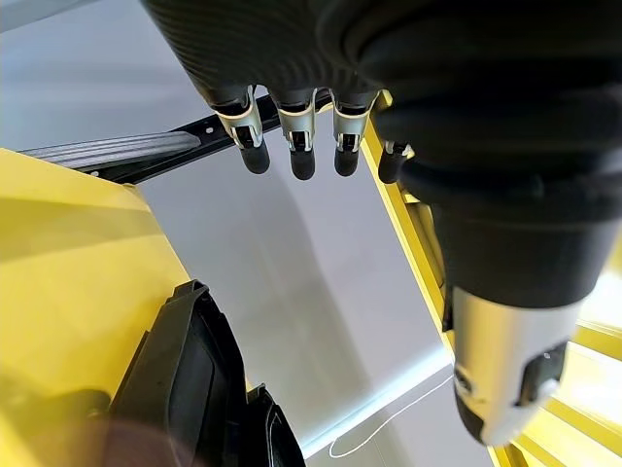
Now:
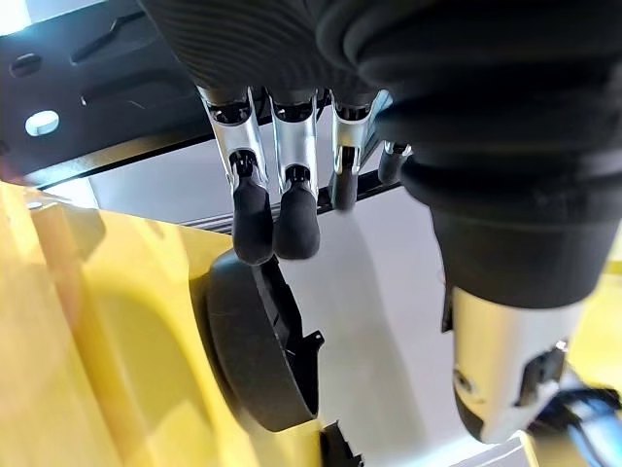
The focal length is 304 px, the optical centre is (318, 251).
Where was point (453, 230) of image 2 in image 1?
on the gripper
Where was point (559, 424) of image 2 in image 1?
hidden
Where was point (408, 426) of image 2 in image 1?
[350, 374]
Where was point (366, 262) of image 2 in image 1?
[294, 215]
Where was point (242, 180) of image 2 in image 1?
moved
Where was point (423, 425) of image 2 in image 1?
[364, 371]
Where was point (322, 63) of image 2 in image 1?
on the gripper
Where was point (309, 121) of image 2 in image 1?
moved
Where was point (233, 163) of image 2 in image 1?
moved
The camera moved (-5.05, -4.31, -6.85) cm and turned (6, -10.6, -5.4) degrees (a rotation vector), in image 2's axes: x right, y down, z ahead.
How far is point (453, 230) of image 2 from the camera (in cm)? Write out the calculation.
Same point in image 1: it moves with the camera, so can't triangulate
Estimated depth ≈ 6.2 cm
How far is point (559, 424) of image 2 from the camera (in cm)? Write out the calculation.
Same point in image 1: hidden, so can't triangulate
Estimated depth ≈ 20.9 cm
